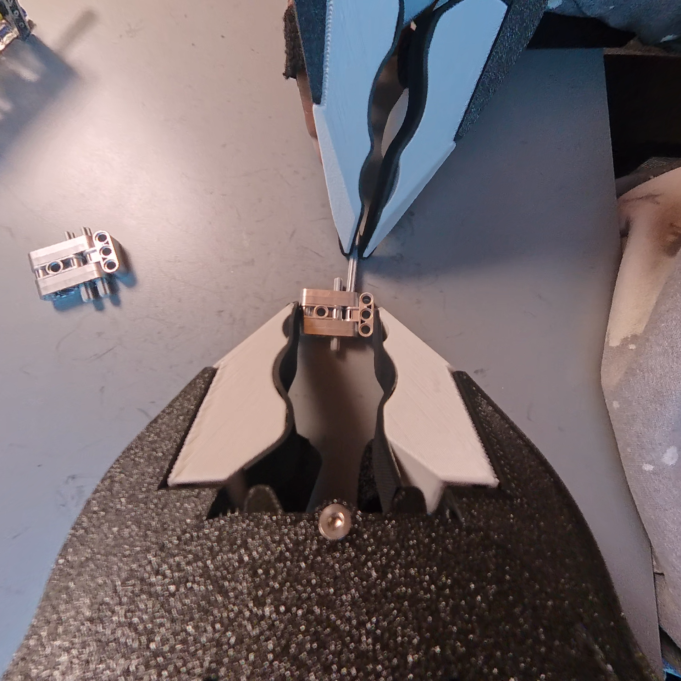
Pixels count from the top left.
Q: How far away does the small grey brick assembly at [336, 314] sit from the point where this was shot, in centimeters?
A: 14.8
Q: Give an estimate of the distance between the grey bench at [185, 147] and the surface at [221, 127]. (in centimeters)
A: 2.4
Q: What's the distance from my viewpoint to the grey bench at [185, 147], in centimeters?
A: 16.6
